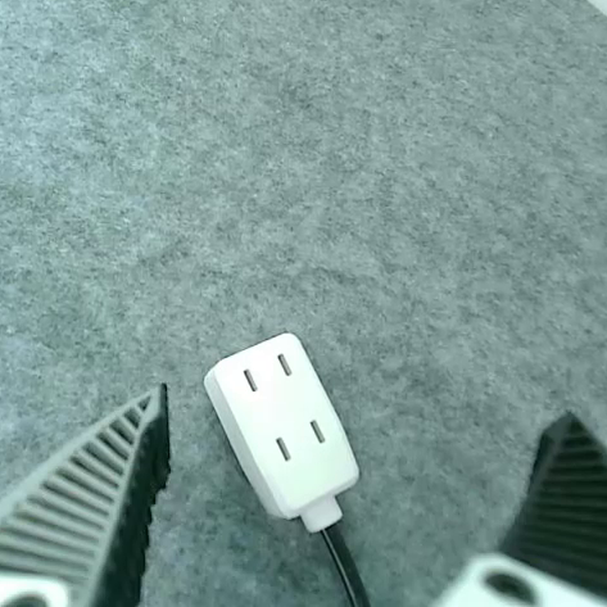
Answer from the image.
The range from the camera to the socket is 14.0 cm.
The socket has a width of 2.6 cm.
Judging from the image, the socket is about 4.6 cm long.
